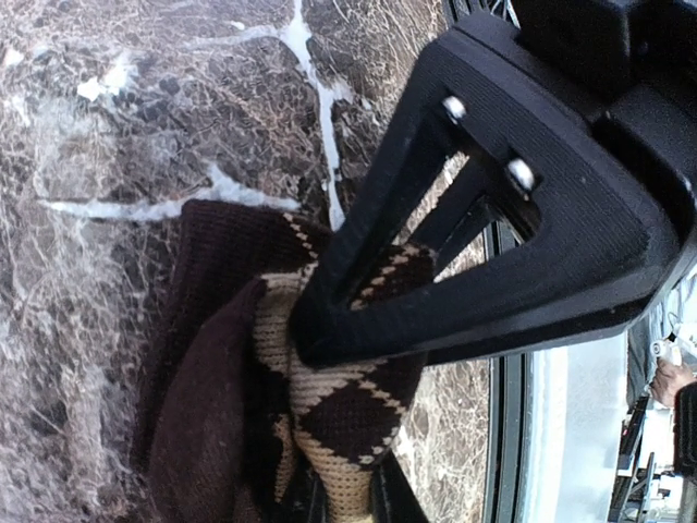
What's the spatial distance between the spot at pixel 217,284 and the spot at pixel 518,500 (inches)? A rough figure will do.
~9 inches

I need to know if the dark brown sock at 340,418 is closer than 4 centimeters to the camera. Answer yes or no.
No

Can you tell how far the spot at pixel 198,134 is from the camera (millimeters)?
~93 millimeters

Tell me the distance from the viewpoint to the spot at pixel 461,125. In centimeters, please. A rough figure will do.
~6 centimeters

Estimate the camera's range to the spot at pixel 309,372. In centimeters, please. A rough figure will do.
~8 centimeters

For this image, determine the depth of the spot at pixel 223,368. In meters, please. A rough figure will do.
~0.07 meters

